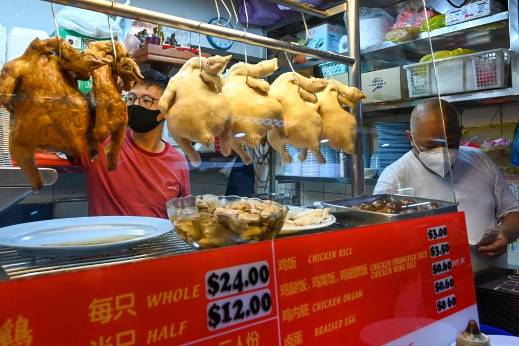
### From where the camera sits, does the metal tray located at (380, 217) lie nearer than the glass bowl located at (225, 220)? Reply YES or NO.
NO

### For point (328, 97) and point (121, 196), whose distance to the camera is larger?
point (328, 97)

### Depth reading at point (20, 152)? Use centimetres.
about 93.4cm

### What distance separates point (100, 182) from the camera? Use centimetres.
about 108.3cm

